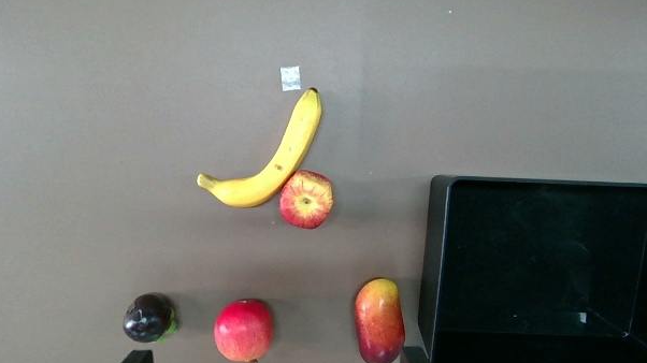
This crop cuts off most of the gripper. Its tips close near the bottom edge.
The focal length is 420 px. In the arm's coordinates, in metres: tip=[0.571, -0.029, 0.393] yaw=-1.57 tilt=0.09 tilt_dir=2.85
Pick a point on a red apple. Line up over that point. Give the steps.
Red apple: pixel (305, 199)
Spot straight below the gripper: (305, 202)
Error right in the picture ≈ 0.001 m
Error up in the picture ≈ 0.004 m
Picture right, in the arm's axes = (cos(yaw), sin(yaw)) = (cos(-1.57), sin(-1.57)) = (0.001, -1.000)
Picture up, in the arm's axes = (-sin(yaw), cos(yaw)) = (1.000, 0.001)
Move = error right * picture right + error up * picture up = 0.001 * (0.001, -1.000) + 0.004 * (1.000, 0.001) = (0.004, -0.001) m
Goal = tip + move = (0.571, -0.029) + (0.004, -0.001) = (0.575, -0.030) m
Distance to move = sqrt(0.004^2 + (-0.001)^2) = 0.004 m
Lined up before the move (within 0.02 m)? 0.004 < 0.02, so yes
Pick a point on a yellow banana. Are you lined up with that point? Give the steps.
Yellow banana: pixel (272, 163)
Spot straight below the gripper: (305, 202)
Error right in the picture ≈ -0.040 m
Error up in the picture ≈ 0.045 m
Picture right, in the arm's axes = (cos(yaw), sin(yaw)) = (cos(-1.57), sin(-1.57)) = (0.001, -1.000)
Picture up, in the arm's axes = (-sin(yaw), cos(yaw)) = (1.000, 0.001)
Move = error right * picture right + error up * picture up = -0.040 * (0.001, -1.000) + 0.045 * (1.000, 0.001) = (0.045, 0.040) m
Goal = tip + move = (0.571, -0.029) + (0.045, 0.040) = (0.616, 0.011) m
Distance to move = sqrt(0.045^2 + 0.040^2) = 0.060 m
Lined up (within 0.02 m)? 0.060 >= 0.02, so no
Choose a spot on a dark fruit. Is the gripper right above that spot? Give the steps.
Dark fruit: pixel (149, 316)
Spot straight below the gripper: (305, 202)
Error right in the picture ≈ -0.207 m
Error up in the picture ≈ -0.150 m
Picture right, in the arm's axes = (cos(yaw), sin(yaw)) = (cos(-1.57), sin(-1.57)) = (0.001, -1.000)
Picture up, in the arm's axes = (-sin(yaw), cos(yaw)) = (1.000, 0.001)
Move = error right * picture right + error up * picture up = -0.207 * (0.001, -1.000) + (-0.150) * (1.000, 0.001) = (-0.150, 0.207) m
Goal = tip + move = (0.571, -0.029) + (-0.150, 0.207) = (0.421, 0.178) m
Distance to move = sqrt((-0.150)^2 + 0.207^2) = 0.256 m
Lined up (within 0.02 m)? 0.256 >= 0.02, so no
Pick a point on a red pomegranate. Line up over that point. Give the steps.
Red pomegranate: pixel (244, 330)
Spot straight below the gripper: (305, 202)
Error right in the picture ≈ -0.080 m
Error up in the picture ≈ -0.162 m
Picture right, in the arm's axes = (cos(yaw), sin(yaw)) = (cos(-1.57), sin(-1.57)) = (0.001, -1.000)
Picture up, in the arm's axes = (-sin(yaw), cos(yaw)) = (1.000, 0.001)
Move = error right * picture right + error up * picture up = -0.080 * (0.001, -1.000) + (-0.162) * (1.000, 0.001) = (-0.162, 0.080) m
Goal = tip + move = (0.571, -0.029) + (-0.162, 0.080) = (0.409, 0.051) m
Distance to move = sqrt((-0.162)^2 + 0.080^2) = 0.181 m
Lined up before the move (within 0.02 m)? 0.181 >= 0.02, so no
